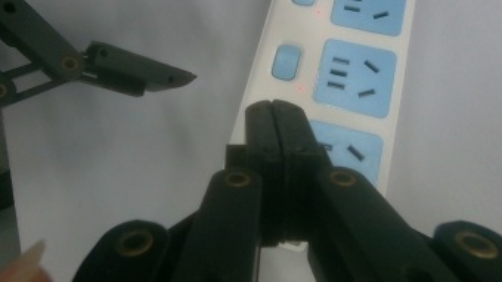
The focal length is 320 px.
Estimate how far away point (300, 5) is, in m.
0.164
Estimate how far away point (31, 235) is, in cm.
16.9
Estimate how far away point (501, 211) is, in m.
0.154
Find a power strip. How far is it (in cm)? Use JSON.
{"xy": [329, 65], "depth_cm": 15.2}
